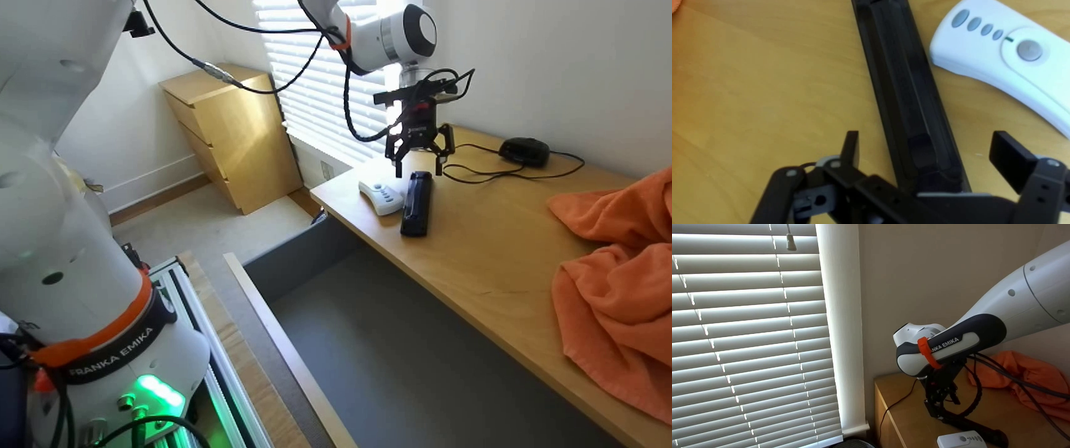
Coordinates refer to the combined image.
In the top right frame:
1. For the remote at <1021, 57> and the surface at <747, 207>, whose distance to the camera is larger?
the surface at <747, 207>
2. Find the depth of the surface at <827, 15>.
24.4 cm
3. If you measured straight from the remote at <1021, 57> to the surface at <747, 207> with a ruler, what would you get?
24.0 cm
